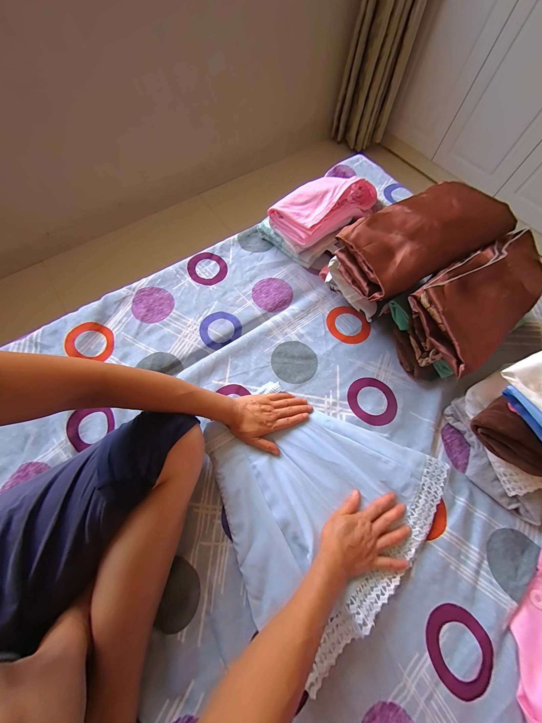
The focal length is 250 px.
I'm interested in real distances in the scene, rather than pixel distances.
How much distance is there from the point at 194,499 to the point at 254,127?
152.3 cm

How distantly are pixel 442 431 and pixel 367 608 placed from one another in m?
0.306

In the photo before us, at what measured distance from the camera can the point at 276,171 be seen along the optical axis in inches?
55.09

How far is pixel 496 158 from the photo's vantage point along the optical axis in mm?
1025

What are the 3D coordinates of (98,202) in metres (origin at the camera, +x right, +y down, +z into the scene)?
(-0.775, -0.716, 1.104)

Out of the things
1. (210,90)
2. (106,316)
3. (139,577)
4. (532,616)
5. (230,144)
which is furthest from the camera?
(230,144)

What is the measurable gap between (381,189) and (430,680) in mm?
926

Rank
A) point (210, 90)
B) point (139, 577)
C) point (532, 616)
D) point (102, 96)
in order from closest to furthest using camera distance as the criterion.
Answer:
point (139, 577) < point (532, 616) < point (102, 96) < point (210, 90)

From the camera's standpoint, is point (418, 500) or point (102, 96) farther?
point (102, 96)

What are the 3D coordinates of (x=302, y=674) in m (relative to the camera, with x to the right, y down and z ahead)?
(0.031, 0.308, 0.241)

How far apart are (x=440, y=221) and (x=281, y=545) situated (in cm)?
55.6

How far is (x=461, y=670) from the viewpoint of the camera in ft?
1.107

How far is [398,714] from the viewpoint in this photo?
0.324 meters

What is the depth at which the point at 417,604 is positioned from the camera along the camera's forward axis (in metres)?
0.366

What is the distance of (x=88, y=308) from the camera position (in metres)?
0.537

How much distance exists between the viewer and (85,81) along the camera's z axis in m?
0.619

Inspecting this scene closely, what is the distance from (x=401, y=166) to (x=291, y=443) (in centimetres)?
163.4

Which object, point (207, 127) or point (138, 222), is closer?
point (207, 127)

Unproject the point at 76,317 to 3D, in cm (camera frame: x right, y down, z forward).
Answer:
(-41.3, -9.3, 52.3)

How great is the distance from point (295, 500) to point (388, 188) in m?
0.755

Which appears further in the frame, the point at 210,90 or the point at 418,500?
the point at 210,90

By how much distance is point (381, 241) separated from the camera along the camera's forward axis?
1.314 feet

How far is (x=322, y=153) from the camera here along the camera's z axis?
1.431 m
